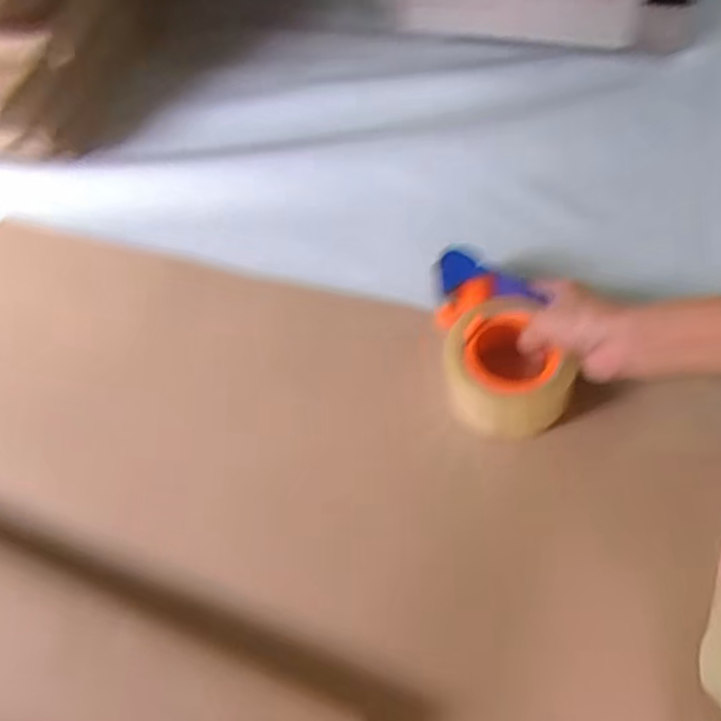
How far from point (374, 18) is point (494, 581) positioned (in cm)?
70.2

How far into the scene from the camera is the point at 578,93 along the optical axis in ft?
2.284

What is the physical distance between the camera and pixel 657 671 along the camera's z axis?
0.443 metres

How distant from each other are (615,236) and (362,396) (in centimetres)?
36.2

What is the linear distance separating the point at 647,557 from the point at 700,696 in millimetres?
95

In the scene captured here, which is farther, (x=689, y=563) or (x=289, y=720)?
(x=689, y=563)

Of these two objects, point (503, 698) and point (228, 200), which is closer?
point (503, 698)

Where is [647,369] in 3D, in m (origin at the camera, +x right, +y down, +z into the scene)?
(0.202, 0.006, 0.430)

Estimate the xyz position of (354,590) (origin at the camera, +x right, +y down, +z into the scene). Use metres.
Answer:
(-0.005, 0.184, 0.490)

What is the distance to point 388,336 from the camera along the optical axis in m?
0.551

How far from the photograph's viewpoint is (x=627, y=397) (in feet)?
1.596

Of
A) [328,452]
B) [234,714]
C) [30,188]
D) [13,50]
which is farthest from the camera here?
[30,188]

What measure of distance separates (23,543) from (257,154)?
1.503 feet

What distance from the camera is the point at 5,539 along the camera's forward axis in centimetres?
46.3

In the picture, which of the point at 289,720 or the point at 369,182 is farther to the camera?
the point at 369,182

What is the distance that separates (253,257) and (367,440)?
27.0cm

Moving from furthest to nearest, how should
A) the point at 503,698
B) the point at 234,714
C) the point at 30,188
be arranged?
1. the point at 30,188
2. the point at 503,698
3. the point at 234,714

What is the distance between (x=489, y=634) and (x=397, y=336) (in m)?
0.255

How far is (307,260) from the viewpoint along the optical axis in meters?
0.688

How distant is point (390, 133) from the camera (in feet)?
2.291

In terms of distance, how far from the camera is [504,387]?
468mm

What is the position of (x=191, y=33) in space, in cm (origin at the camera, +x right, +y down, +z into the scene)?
(-25.1, -48.5, 90.6)

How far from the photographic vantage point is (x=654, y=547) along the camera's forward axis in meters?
0.467
